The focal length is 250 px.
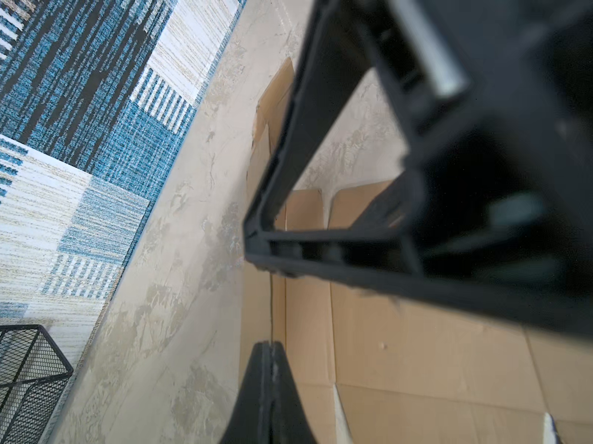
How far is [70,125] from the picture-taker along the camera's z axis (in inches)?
13.58

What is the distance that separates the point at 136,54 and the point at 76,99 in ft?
0.418

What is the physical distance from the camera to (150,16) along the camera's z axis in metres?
0.403

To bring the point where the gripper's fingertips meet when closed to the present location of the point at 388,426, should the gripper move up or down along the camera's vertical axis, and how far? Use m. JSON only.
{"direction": "down", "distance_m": 0.120}

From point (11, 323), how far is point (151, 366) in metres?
0.231

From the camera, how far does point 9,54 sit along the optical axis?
0.274 m

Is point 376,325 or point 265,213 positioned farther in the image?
point 376,325

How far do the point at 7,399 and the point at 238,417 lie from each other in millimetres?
544

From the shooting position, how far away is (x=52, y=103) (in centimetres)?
32.1

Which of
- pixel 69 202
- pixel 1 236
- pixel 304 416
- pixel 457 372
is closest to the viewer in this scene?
pixel 304 416

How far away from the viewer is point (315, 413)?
257 millimetres

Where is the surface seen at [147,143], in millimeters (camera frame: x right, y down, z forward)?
(-290, -143, 450)

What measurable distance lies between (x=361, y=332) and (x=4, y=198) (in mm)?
494

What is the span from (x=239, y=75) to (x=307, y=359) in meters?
0.461

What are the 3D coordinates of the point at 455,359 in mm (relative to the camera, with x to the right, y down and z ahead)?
(132, 108, 231)

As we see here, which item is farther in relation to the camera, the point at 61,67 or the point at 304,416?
the point at 61,67

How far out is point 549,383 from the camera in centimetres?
20.9

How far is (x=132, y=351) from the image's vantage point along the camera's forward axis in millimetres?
374

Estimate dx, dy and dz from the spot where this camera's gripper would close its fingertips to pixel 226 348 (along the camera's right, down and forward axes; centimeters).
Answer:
(-7.8, 10.2, 21.8)

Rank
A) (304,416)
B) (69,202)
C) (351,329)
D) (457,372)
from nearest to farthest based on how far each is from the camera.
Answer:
1. (304,416)
2. (457,372)
3. (351,329)
4. (69,202)

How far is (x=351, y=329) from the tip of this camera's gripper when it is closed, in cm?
19.2

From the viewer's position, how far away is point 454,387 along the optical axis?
8.93 inches

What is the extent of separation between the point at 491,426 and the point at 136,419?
1.341 feet

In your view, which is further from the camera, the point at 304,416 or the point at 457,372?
the point at 457,372

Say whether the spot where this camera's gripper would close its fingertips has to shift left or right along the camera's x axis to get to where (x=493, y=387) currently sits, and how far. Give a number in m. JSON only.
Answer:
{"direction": "right", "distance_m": 0.164}

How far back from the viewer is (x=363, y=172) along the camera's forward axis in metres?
0.311

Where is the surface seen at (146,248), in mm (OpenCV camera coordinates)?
(-275, 45, 428)
